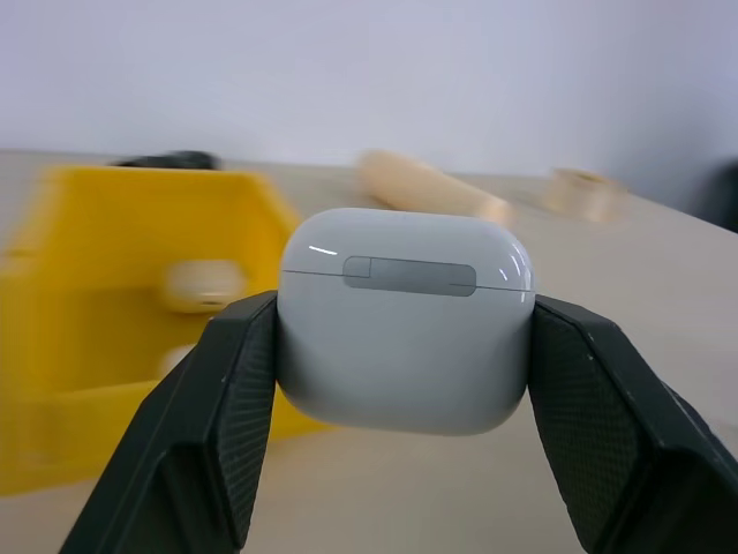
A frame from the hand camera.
From the lens, the closed white case at pixel (404, 336) is about 8.7 cm away.
Relative to the camera, the spot at pixel (442, 182) is deeper than the spot at pixel (558, 322) by 48.8 cm.
The actual distance between the closed white case at pixel (404, 336) and the spot at pixel (480, 380) is close to 1.7 cm.
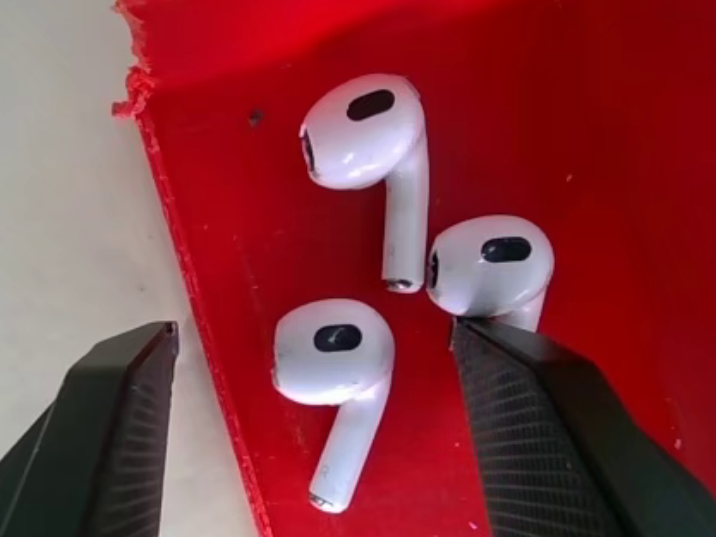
From the lens, the spot at pixel (495, 9) is about 12.5 cm away.
The actual distance between the spot at pixel (383, 95) and the spot at pixel (452, 227) is close to 2.5 cm.
